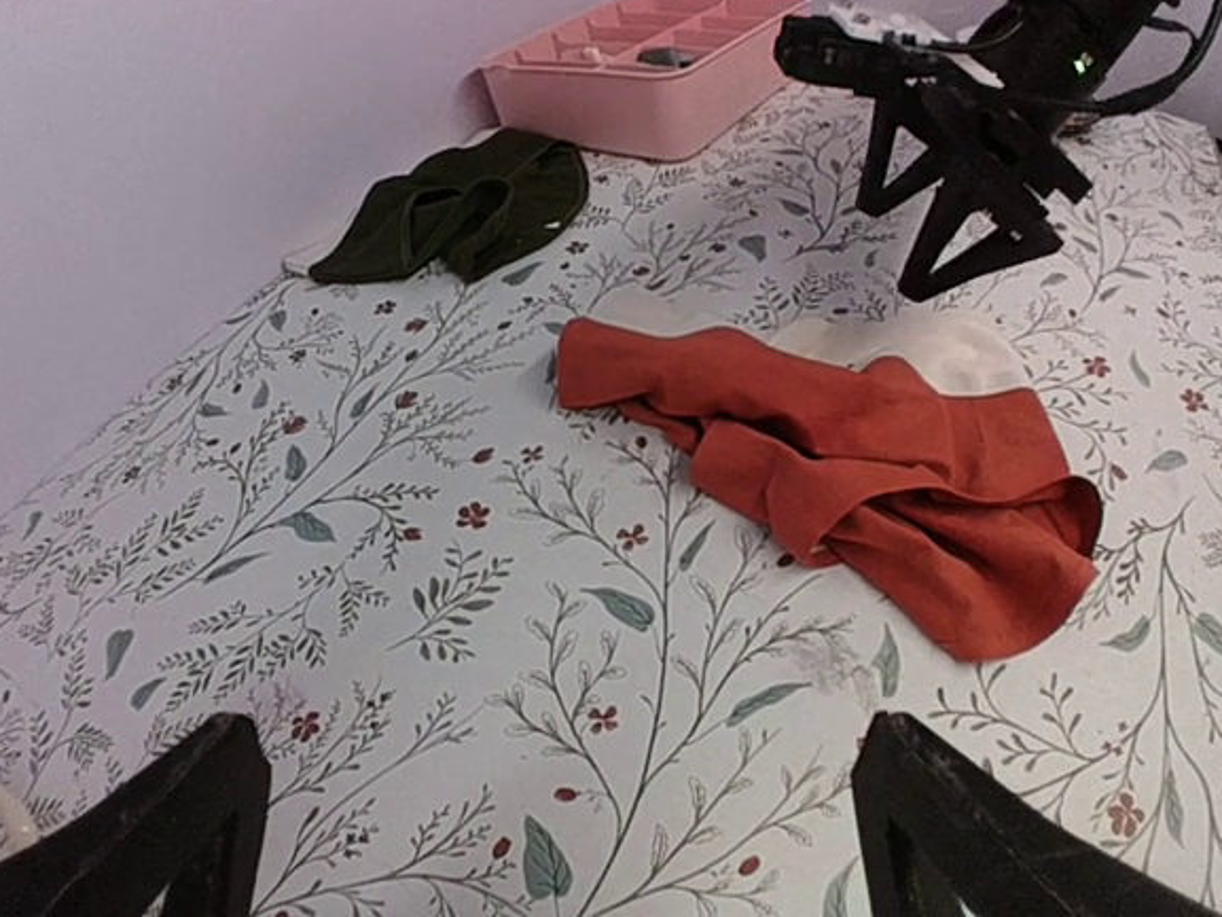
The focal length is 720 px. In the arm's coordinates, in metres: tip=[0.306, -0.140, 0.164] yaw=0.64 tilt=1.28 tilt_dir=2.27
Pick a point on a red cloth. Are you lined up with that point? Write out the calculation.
Red cloth: pixel (949, 498)
Going straight down, the gripper lands at: (659, 900)
Offset right in the image ≈ 0.138 m
Offset up in the image ≈ 0.138 m
Image right, in the arm's axes = (cos(yaw), sin(yaw)) = (cos(0.64), sin(0.64)) = (0.802, 0.597)
Image up, in the arm's axes = (-sin(yaw), cos(yaw)) = (-0.597, 0.802)
Move = offset right × image right + offset up × image up = 0.138 × (0.802, 0.597) + 0.138 × (-0.597, 0.802) = (0.028, 0.193) m
Target = tip + move = (0.306, -0.140) + (0.028, 0.193) = (0.334, 0.053) m
Length of the move = √(0.028² + 0.193²) = 0.195 m
Lined up (within 0.02 m)? 0.195 ≥ 0.02, so no
